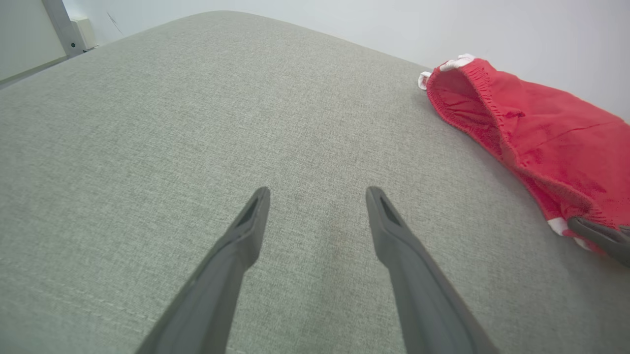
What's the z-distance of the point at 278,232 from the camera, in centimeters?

15.3 cm.

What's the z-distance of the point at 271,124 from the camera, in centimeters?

20.3 cm.

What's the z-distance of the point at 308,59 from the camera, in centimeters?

29.3 cm.

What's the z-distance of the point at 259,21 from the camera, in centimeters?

38.5 cm.

